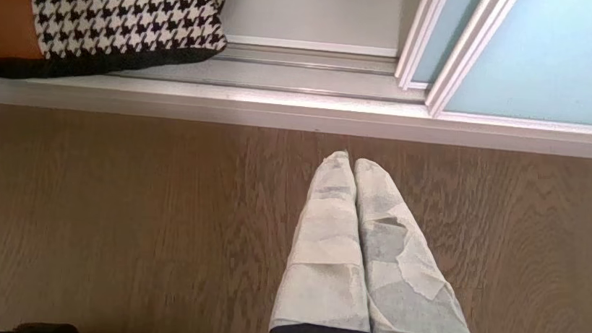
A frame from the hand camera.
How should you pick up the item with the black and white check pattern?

Pinch an edge gently and lift slowly.

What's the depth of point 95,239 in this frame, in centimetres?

Around 67.9 cm.

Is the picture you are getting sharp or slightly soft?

Slightly soft and grainy.

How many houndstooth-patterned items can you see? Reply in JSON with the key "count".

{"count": 1}

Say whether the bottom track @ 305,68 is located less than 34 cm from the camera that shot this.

No

